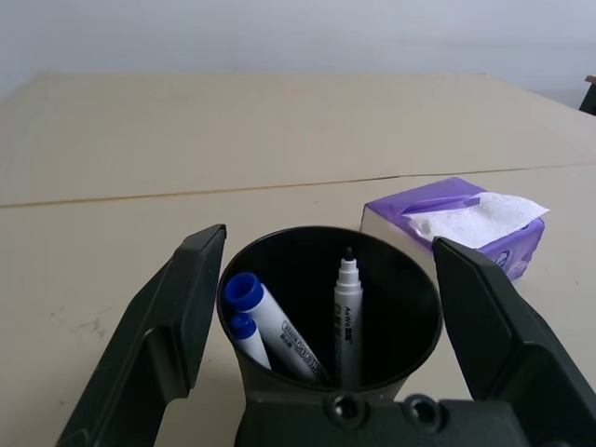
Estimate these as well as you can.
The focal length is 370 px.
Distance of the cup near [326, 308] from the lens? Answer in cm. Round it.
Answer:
17 cm.
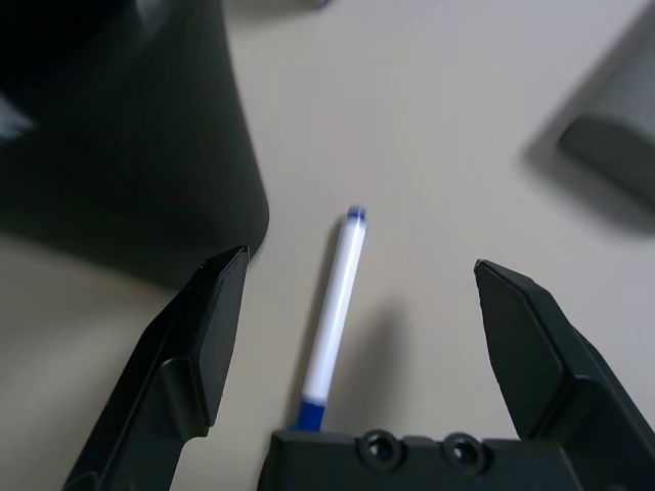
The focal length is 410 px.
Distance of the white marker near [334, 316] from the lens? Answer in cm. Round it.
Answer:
14 cm.
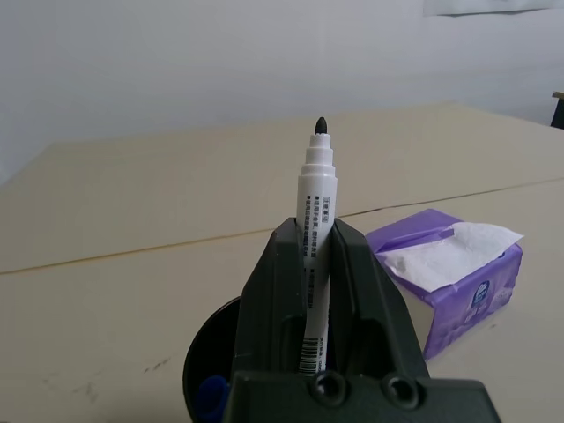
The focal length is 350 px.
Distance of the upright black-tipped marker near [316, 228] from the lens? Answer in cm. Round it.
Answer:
12 cm.
